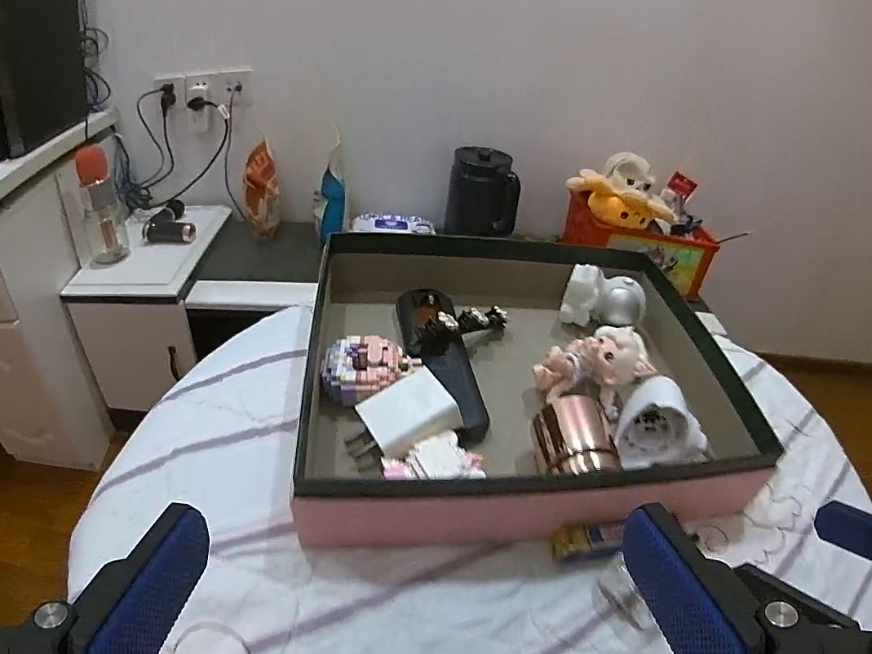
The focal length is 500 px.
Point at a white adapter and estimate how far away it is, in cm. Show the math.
Position in the image: (416, 409)
Endpoints: (348, 445), (449, 393)
Size in the image = √((449 - 348)² + (445 - 393)²) = 114 px
Physical size ≈ 6.9 cm
Distance from the camera = focal length · physical size / size in the image = 500 · 6.9 / 114 = 30.3 cm
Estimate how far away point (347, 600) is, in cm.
22.2
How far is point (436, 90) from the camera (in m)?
1.000
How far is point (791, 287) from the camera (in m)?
1.313
